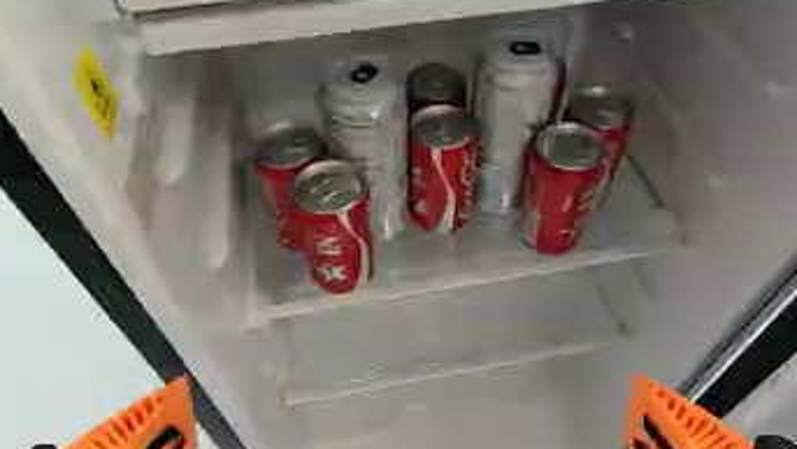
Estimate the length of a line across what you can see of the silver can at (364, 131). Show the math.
Real size ≈ 14.2 cm
Edge pixels: (357, 54), (375, 235)
Size in the image = √((375 - 357)² + (235 - 54)²) = 182 px
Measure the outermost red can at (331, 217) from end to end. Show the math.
Real size ≈ 10.5 cm
Edge pixels: (328, 159), (337, 291)
Size in the image = √((337 - 328)² + (291 - 159)²) = 132 px
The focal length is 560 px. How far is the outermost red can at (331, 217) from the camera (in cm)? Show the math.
Depth = focal length × real size / size in the image = 560 × 10.5 / 132 = 44.5 cm
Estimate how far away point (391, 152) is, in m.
0.425
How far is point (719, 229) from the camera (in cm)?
45.4
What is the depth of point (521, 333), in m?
0.626
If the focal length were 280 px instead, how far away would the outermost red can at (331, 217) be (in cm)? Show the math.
Depth = focal length × real size / size in the image = 280 × 10.5 / 132 = 22.3 cm
